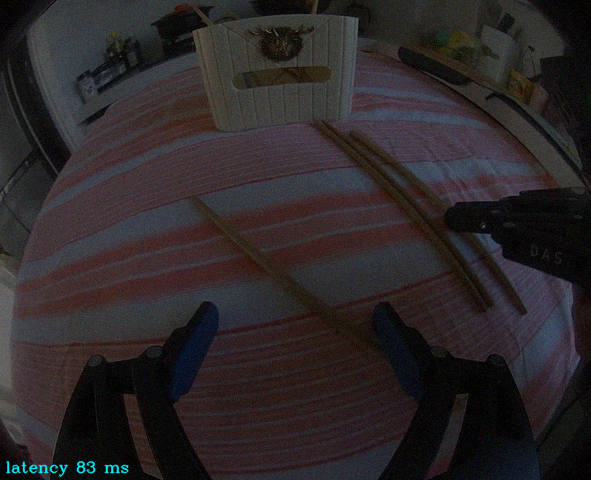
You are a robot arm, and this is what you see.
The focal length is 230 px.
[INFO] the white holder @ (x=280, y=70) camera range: 0.171 m
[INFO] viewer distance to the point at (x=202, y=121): 0.238 m
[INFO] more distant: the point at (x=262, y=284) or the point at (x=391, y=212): the point at (x=391, y=212)
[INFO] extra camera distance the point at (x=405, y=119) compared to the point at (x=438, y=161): 0.045 m
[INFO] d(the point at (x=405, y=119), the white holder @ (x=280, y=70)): 0.167 m
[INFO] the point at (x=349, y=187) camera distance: 0.166 m
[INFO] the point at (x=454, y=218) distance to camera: 0.135 m
